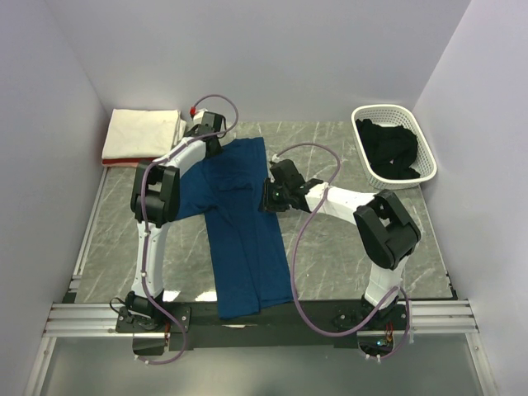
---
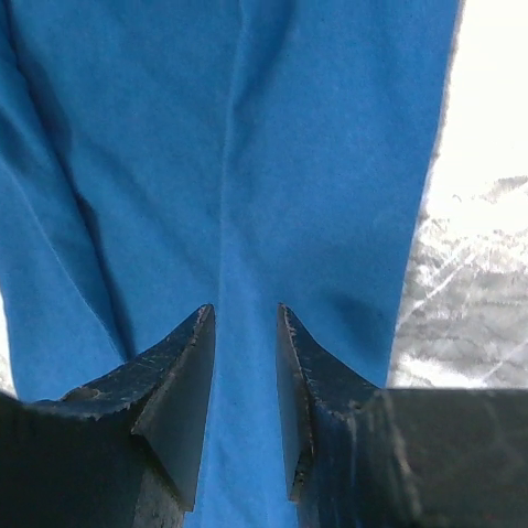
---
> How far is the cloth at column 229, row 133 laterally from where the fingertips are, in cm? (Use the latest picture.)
0.7 centimetres left
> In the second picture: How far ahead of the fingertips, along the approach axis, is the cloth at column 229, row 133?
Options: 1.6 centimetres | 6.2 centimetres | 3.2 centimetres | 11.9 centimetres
6.2 centimetres
